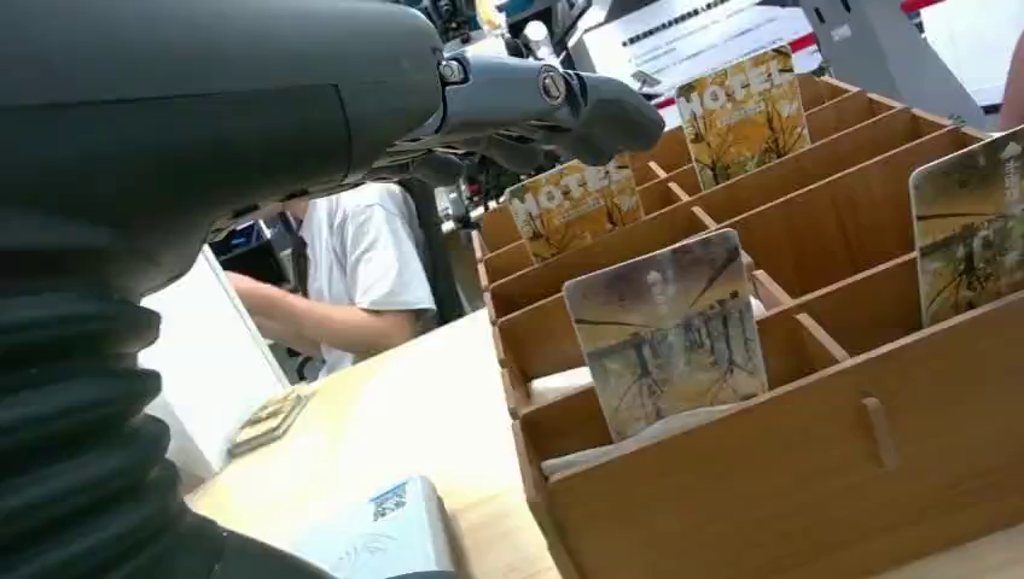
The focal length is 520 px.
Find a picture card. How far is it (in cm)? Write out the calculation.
Pixel: (667, 333)
Edges: (586, 362), (752, 307)
Size in the image = sqrt((752 - 586)**2 + (362 - 307)**2) = 175 px
Physical size ~ 5.0 cm
Depth = focal length * physical size / size in the image = 520 * 5.0 / 175 = 14.9 cm
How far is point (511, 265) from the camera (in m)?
0.235
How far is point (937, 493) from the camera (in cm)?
14.4
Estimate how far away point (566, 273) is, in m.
0.220
